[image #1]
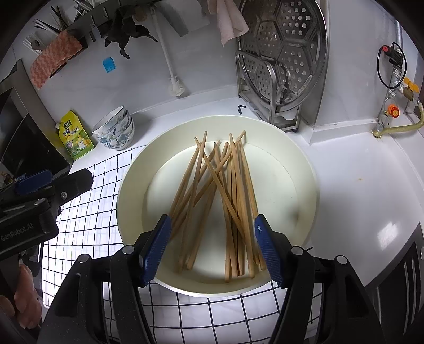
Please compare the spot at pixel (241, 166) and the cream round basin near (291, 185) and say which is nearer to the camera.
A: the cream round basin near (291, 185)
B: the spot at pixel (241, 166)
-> A
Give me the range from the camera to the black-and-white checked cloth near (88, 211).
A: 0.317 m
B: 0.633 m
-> A
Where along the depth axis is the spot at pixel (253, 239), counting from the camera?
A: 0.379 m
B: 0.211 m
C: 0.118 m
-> B
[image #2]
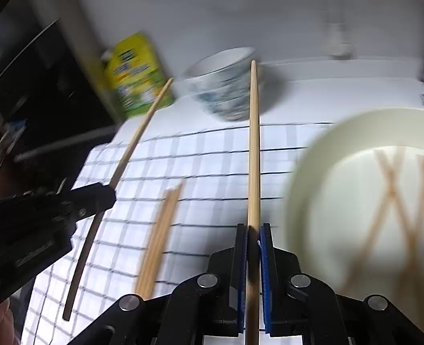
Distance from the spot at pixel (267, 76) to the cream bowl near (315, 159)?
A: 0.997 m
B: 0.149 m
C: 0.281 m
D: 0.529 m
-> C
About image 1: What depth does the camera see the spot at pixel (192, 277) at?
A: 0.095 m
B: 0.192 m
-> B
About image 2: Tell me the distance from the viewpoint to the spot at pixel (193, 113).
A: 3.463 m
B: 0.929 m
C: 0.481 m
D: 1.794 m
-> C
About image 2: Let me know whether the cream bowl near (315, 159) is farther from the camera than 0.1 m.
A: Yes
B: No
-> A
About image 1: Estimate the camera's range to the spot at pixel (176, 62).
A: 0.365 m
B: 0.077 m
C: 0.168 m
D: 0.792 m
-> A
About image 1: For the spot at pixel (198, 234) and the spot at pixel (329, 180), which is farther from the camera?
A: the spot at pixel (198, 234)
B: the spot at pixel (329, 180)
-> B
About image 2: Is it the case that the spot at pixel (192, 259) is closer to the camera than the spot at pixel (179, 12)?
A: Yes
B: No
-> A
